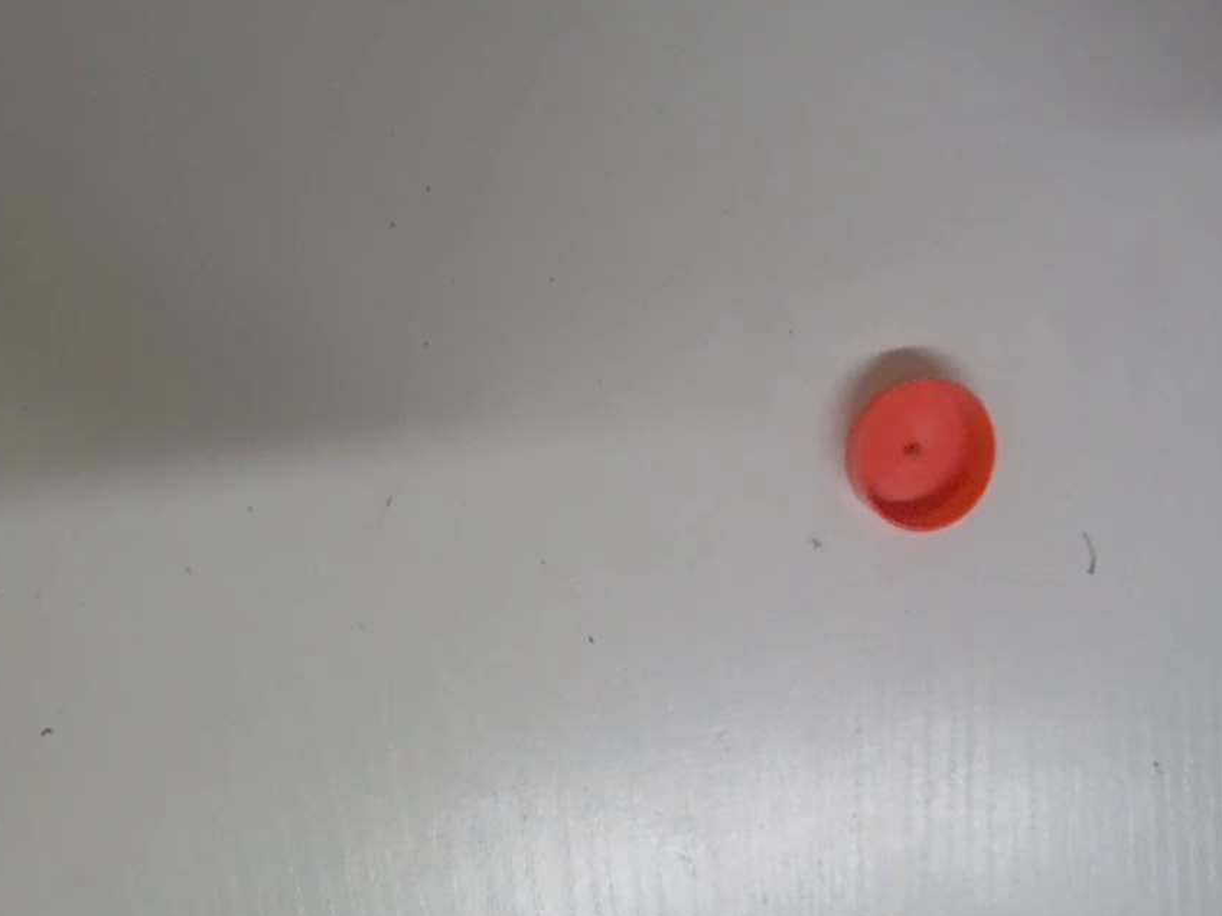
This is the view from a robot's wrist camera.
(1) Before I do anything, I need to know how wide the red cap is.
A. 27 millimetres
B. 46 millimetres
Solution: A. 27 millimetres
